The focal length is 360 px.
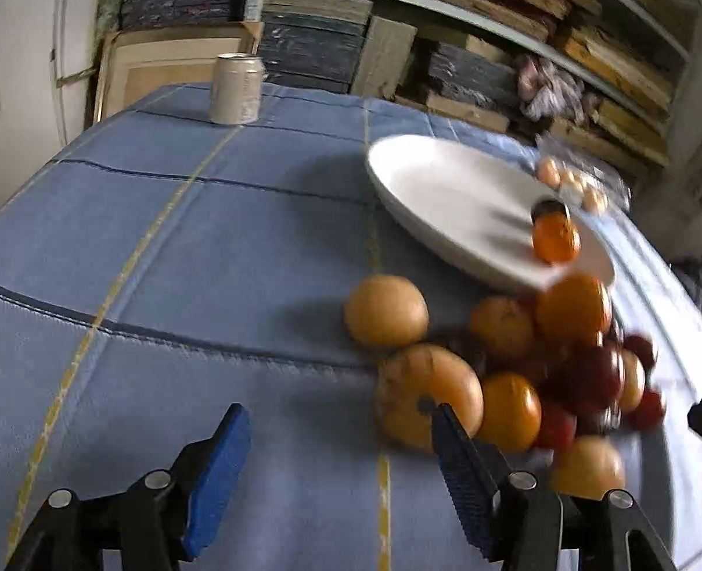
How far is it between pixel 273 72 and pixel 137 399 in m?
1.375

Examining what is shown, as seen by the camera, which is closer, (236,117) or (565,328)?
(565,328)

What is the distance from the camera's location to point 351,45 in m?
1.126

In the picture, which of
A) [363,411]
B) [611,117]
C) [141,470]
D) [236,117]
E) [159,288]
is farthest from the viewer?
[611,117]

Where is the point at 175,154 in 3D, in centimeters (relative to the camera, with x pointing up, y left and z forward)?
(13.6, 17.5, 31.3)

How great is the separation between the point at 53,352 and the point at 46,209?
0.509 ft

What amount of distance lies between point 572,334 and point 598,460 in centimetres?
6.7

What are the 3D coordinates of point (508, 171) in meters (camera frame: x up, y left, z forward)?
(0.142, -0.191, 0.391)

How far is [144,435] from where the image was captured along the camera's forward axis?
12.8 centimetres

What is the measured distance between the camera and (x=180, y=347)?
166 millimetres

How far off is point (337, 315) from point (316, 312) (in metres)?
0.013

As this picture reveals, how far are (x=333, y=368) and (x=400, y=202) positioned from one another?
12.2 cm

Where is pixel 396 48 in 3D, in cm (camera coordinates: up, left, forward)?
(90.8, -17.5, 114.1)

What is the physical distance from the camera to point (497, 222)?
33.8 cm

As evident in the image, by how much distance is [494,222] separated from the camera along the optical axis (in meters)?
0.336

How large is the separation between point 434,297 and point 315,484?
147 mm

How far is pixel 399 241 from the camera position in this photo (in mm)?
275

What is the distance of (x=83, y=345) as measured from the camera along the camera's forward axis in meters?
0.149

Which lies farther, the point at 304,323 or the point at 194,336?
the point at 304,323

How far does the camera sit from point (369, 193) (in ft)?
1.059

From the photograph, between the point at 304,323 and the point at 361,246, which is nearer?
the point at 304,323

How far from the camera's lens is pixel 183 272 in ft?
0.669

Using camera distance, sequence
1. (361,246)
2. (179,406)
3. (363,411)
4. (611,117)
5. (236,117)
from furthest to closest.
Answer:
1. (611,117)
2. (236,117)
3. (361,246)
4. (363,411)
5. (179,406)
